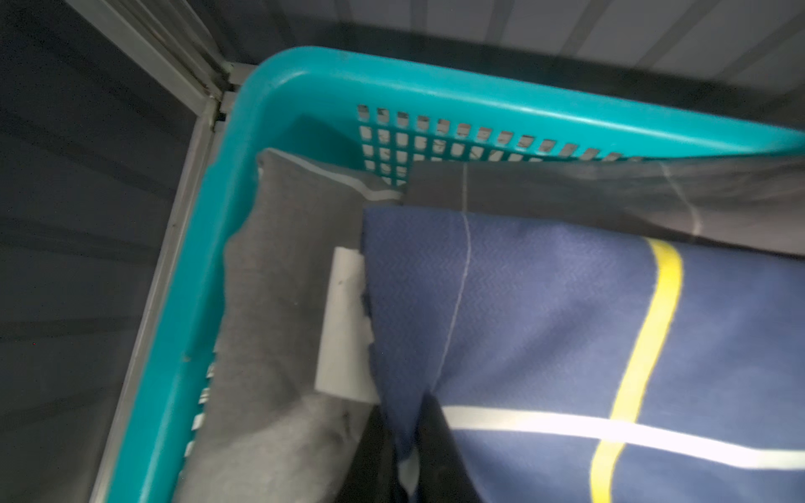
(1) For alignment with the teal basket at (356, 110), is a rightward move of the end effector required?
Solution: no
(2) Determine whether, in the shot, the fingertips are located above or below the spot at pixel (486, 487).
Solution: above
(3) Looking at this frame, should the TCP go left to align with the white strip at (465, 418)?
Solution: no
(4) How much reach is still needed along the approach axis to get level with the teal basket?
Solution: 9.8 centimeters
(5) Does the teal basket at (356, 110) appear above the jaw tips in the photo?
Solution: yes
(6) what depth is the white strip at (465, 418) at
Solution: 9.3 centimeters
